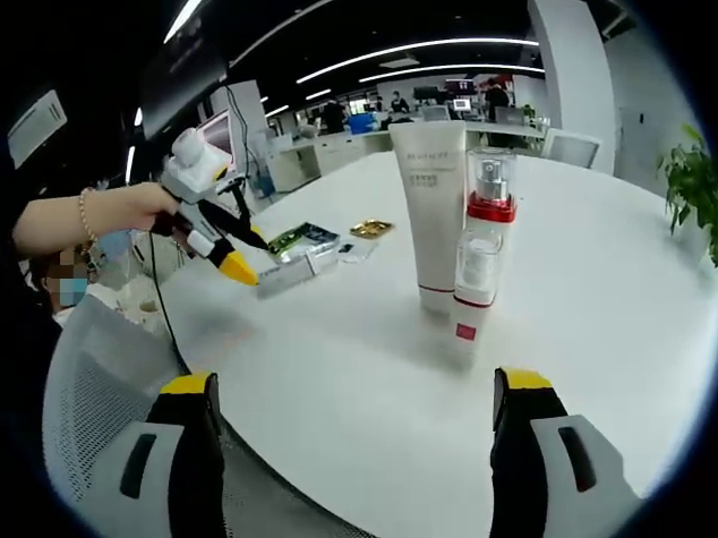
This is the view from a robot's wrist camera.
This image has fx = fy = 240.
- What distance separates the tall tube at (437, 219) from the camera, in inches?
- The tall tube at (437, 219) sits about 7.4in away.
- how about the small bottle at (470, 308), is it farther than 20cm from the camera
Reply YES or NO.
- NO.
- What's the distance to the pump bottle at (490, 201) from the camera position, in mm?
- 148mm from the camera.
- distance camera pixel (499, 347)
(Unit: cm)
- 19.4cm from the camera.
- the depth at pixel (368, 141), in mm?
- Somewhere near 2440mm.
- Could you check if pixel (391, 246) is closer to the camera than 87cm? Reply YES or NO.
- YES.
